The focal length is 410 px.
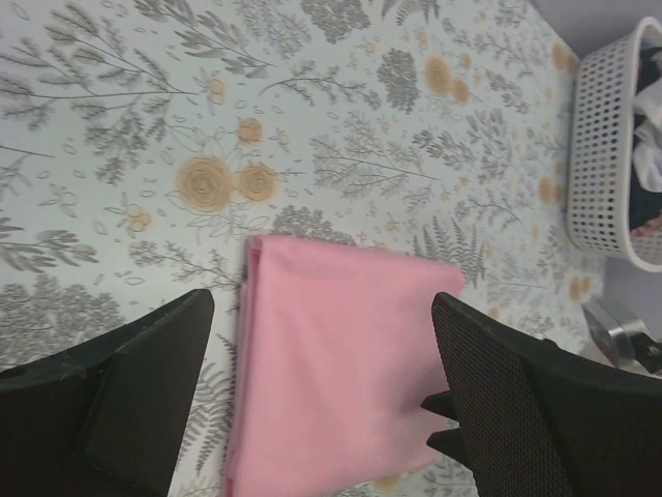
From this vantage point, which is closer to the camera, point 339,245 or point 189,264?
point 189,264

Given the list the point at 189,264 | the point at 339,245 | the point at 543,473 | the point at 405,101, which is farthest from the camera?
the point at 405,101

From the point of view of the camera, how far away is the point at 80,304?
244 mm

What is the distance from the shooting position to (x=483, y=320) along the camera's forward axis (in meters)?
0.110

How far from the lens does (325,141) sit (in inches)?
13.67

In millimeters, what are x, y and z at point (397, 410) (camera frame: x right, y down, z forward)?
(69, 145, 371)

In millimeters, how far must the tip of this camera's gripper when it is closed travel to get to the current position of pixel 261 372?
161

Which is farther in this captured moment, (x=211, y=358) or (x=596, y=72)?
(x=596, y=72)

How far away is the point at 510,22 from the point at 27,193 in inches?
22.08

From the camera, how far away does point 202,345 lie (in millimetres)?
141

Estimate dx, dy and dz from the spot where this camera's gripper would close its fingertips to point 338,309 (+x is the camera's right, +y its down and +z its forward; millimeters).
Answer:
(15, 29, 191)

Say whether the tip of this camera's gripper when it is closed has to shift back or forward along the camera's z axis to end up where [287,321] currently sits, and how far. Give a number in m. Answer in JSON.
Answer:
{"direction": "forward", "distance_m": 0.155}

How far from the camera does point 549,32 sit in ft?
1.878

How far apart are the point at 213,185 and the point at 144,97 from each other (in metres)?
0.071

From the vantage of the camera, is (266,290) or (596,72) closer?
(266,290)

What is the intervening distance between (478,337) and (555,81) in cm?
63.0

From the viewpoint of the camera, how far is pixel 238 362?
11.83 inches

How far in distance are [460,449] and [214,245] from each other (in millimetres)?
241

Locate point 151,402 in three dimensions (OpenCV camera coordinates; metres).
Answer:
(-0.043, 0.037, 0.101)

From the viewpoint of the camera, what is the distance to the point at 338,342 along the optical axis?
1.108 feet

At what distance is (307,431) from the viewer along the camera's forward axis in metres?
0.314

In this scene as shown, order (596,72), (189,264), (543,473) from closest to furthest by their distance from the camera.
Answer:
(543,473)
(189,264)
(596,72)

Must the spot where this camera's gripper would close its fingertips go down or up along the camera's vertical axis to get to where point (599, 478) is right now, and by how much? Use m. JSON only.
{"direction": "down", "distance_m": 0.017}

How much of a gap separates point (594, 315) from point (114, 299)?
33.6cm

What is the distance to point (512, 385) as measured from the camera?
3.35 inches

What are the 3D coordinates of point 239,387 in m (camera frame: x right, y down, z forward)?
(-0.061, 0.099, 0.295)

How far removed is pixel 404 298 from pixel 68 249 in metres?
0.277
